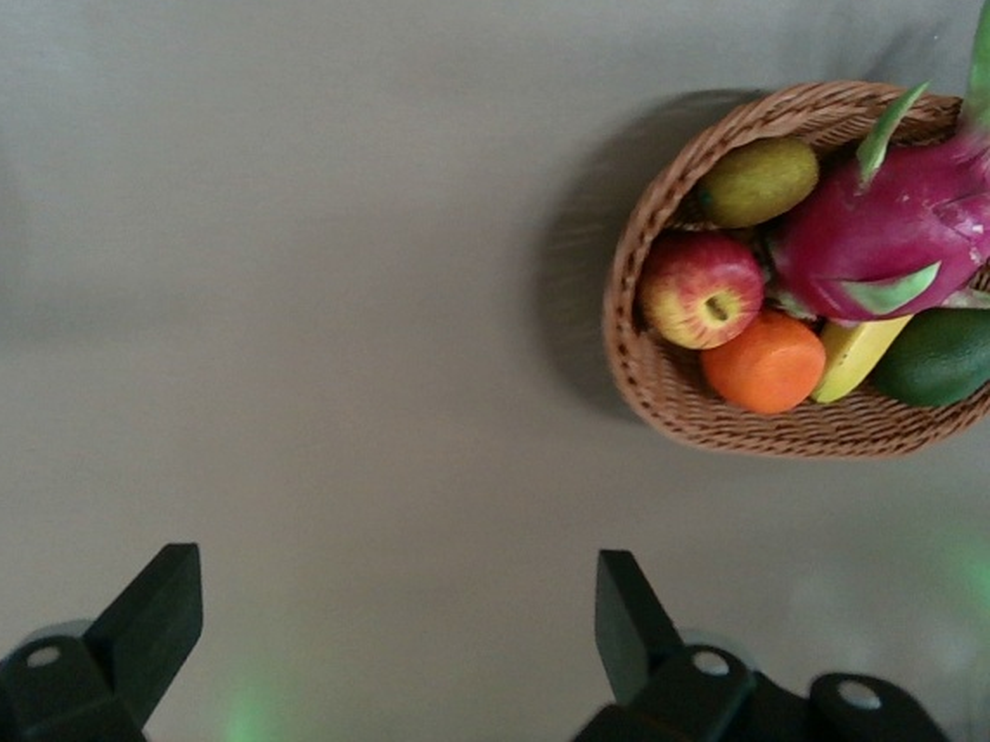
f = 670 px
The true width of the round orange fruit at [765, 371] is 6.8 cm.
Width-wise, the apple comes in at 7.1 cm.
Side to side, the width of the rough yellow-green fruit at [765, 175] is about 4.4 cm.
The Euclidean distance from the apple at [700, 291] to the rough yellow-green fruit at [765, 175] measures 7.4 cm.
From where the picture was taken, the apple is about 39.3 cm away.
